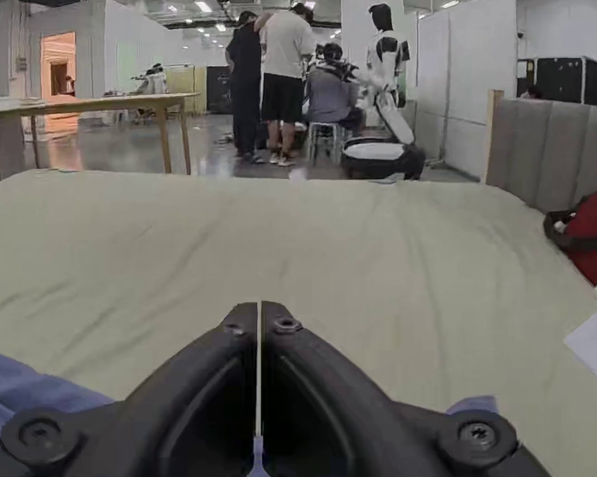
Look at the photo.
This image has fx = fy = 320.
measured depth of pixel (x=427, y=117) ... 347 cm
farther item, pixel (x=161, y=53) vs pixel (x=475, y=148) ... Pixel (x=161, y=53)
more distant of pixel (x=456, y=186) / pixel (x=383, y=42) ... Pixel (x=383, y=42)
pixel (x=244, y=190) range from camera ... 99 cm
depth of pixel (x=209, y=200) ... 90 cm
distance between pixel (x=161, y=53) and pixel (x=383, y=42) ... 744 cm
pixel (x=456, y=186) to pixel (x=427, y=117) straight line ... 287 cm
